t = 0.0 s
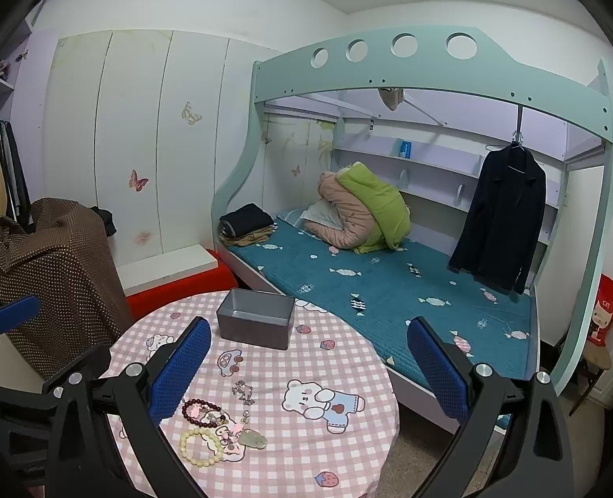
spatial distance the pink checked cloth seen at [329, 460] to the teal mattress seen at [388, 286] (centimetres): 103.1
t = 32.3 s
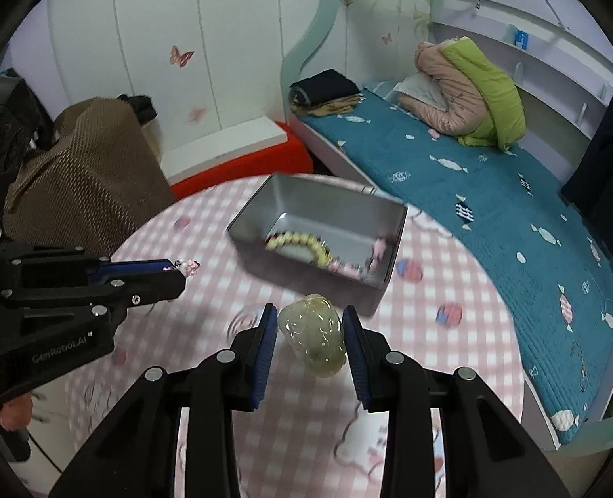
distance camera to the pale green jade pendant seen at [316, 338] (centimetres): 11.1
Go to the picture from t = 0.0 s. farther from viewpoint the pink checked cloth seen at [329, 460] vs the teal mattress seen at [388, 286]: teal mattress
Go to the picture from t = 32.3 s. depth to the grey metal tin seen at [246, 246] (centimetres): 20.6
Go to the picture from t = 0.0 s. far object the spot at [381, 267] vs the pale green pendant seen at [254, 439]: spot at [381, 267]
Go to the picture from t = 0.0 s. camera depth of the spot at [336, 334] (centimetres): 49.9
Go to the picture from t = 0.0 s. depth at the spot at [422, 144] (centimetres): 155.3
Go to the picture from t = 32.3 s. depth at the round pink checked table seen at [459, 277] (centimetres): 23.4
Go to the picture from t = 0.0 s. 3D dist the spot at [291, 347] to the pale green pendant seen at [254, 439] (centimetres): 21.2
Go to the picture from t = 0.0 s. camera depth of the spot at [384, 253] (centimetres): 156.0
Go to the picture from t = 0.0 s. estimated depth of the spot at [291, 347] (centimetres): 45.9
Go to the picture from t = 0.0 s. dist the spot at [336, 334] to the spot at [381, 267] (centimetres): 97.0
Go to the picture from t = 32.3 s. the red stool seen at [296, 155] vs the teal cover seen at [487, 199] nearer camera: teal cover
